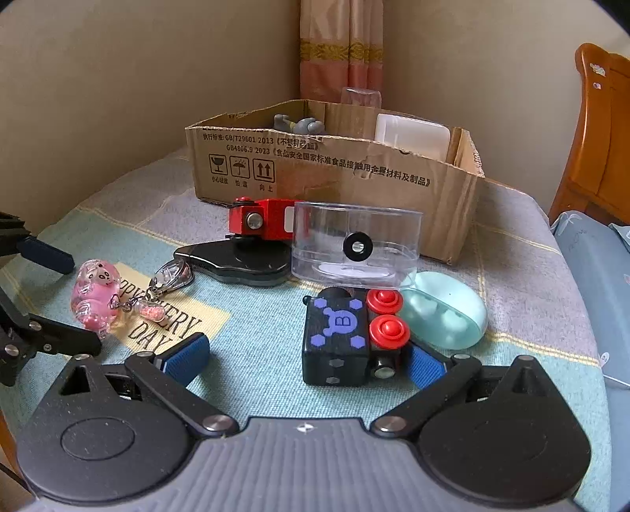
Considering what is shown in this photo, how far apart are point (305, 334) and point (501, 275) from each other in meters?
0.18

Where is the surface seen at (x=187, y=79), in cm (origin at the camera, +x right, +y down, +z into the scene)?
(-21.7, -35.3, 42.8)

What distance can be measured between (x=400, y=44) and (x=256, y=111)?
0.84 meters

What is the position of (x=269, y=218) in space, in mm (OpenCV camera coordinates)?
(-23, -34, 190)

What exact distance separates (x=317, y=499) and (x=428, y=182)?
0.18 metres

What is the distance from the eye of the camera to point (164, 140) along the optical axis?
44.4 centimetres

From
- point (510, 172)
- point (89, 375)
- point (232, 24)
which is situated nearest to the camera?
point (89, 375)

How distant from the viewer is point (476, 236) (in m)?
0.24

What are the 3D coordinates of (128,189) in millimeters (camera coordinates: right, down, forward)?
(-215, -98, 302)

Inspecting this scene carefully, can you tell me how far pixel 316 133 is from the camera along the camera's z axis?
0.32 metres

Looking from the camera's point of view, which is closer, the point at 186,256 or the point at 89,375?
the point at 89,375

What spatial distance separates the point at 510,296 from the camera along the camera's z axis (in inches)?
7.23

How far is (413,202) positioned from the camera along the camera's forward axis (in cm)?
18.7

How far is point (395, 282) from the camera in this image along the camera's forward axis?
14.5 centimetres

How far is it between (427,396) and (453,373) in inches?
0.71

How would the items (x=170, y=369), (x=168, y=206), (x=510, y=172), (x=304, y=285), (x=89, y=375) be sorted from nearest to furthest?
(x=89, y=375) < (x=170, y=369) < (x=304, y=285) < (x=168, y=206) < (x=510, y=172)

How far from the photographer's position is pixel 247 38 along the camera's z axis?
50.5 cm

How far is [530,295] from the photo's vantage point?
184mm

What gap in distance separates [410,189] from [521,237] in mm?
177

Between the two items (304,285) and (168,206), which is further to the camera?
(168,206)

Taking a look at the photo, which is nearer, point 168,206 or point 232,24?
point 168,206

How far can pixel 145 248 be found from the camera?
0.22m
